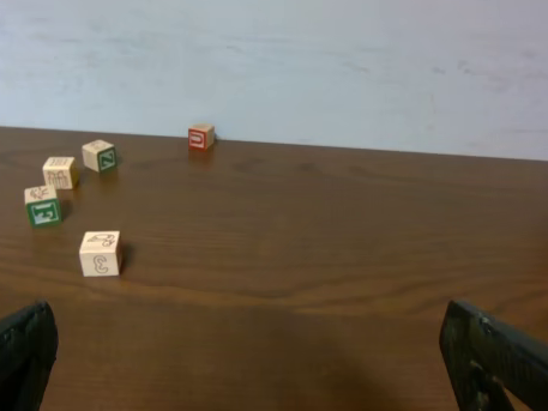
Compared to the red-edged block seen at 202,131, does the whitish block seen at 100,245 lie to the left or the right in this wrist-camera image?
left

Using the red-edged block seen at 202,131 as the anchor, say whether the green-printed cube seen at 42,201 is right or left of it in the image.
left

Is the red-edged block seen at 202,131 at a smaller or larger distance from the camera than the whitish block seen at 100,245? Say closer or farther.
farther

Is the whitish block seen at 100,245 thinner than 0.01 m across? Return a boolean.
False

